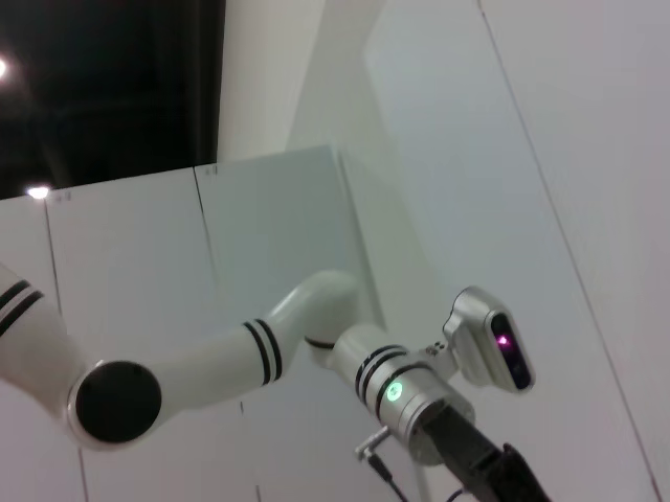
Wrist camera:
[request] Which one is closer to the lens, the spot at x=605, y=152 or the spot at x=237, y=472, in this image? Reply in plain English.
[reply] The spot at x=605, y=152 is the nearer one.
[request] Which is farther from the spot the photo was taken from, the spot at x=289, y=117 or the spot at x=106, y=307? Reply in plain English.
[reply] The spot at x=289, y=117 is further away.
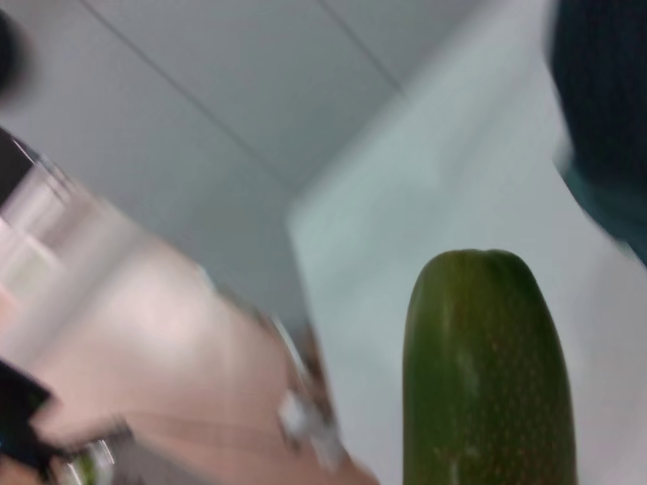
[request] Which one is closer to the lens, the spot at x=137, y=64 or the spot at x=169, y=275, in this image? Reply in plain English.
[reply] The spot at x=137, y=64 is the nearer one.
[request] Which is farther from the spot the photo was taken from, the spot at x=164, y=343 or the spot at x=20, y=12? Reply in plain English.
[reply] The spot at x=164, y=343 is further away.
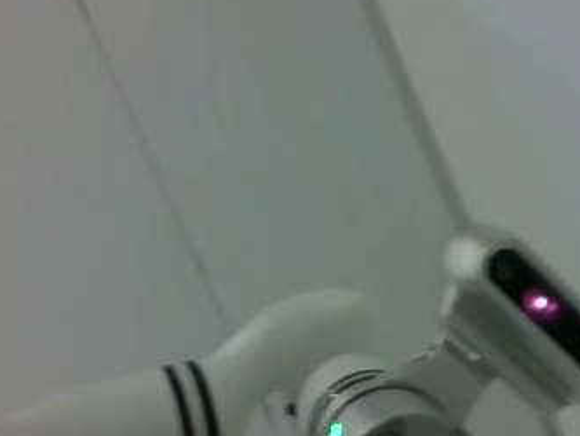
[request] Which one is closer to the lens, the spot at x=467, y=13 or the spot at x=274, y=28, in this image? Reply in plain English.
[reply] The spot at x=467, y=13 is the nearer one.
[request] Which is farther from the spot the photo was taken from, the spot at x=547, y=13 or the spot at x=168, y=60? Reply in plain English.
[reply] The spot at x=168, y=60 is further away.
